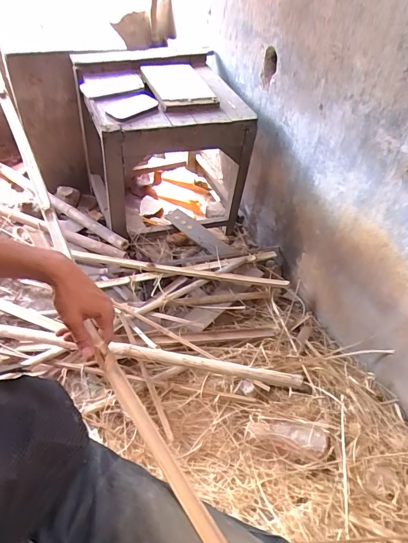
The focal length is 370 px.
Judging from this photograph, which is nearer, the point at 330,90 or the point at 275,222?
the point at 330,90

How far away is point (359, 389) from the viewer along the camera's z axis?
0.904 meters

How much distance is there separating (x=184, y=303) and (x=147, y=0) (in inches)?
51.12

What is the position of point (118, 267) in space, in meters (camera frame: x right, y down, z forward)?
(-0.256, -0.012, 1.116)

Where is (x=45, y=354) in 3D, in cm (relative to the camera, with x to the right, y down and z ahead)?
(-39.0, 20.3, 91.7)

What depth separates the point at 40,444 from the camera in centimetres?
37.9

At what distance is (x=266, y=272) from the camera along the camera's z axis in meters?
1.097

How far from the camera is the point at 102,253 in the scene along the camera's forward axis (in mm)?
1147

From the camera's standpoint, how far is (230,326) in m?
1.068

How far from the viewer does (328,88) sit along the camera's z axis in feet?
2.723

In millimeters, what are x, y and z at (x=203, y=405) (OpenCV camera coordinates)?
(-1, 318, 887)

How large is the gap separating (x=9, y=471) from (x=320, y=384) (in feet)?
2.468

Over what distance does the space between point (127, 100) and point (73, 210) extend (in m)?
0.403

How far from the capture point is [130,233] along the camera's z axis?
123.8cm

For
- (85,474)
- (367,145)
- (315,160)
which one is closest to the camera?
(85,474)

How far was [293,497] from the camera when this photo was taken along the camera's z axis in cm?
75.6

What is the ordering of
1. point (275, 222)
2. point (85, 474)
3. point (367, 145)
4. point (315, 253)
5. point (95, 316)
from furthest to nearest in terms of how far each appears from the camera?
point (275, 222) > point (315, 253) > point (367, 145) > point (95, 316) > point (85, 474)

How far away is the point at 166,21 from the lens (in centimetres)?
161.4

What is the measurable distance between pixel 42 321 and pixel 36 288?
133mm

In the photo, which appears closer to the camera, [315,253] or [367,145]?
[367,145]

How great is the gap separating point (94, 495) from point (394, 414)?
0.720 metres

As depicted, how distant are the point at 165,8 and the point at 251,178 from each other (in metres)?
0.938

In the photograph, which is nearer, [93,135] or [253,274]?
[253,274]
